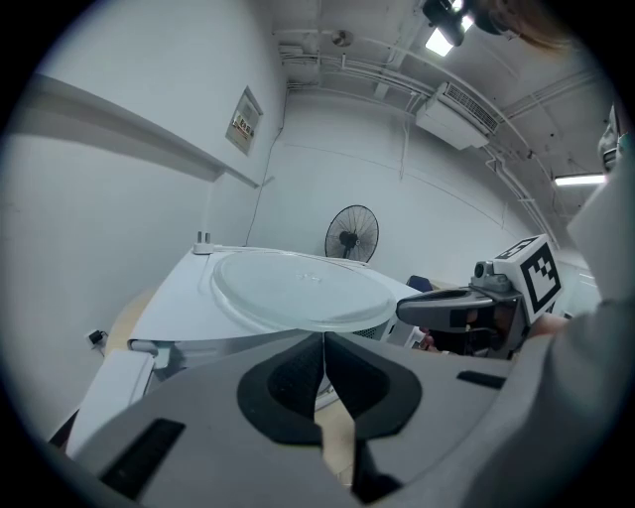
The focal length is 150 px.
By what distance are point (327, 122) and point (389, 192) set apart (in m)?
1.248

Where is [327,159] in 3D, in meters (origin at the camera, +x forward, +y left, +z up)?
(1.684, -0.106, 1.229)

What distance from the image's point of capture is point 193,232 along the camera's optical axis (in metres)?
1.026

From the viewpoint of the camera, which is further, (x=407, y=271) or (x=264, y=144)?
(x=407, y=271)

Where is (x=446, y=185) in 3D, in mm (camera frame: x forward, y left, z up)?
(1733, -1928, 1093)

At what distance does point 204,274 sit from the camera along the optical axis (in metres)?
0.163

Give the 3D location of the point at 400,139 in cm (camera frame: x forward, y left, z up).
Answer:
(161.9, -112.5, 164.2)

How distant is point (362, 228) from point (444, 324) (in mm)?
1618

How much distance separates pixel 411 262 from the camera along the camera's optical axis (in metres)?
1.932

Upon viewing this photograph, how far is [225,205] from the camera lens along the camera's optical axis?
4.108 feet

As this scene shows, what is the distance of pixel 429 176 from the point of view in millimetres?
1719

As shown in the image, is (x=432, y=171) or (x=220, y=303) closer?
(x=220, y=303)

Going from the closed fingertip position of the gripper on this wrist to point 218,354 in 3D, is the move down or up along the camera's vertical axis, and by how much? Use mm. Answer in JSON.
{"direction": "down", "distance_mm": 20}

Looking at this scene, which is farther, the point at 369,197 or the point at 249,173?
the point at 369,197

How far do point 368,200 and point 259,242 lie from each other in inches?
57.86

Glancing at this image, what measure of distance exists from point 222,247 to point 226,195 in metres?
1.308

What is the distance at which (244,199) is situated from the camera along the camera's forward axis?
4.972ft

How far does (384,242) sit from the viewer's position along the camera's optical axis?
1.876 m

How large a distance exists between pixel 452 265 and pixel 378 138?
7.278 ft

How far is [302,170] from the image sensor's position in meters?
1.698

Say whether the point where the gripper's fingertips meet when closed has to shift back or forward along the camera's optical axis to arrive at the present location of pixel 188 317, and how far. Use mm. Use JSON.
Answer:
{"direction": "back", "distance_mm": 19}

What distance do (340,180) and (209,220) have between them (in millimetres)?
1514

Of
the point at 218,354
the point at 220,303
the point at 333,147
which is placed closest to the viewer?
the point at 218,354

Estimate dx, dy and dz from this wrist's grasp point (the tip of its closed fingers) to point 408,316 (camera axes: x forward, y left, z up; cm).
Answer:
(3.0, -8.7, -1.0)

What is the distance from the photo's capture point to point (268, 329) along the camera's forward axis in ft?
0.371

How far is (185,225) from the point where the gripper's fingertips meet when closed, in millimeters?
1343

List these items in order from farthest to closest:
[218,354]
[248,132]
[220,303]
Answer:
[248,132] → [220,303] → [218,354]
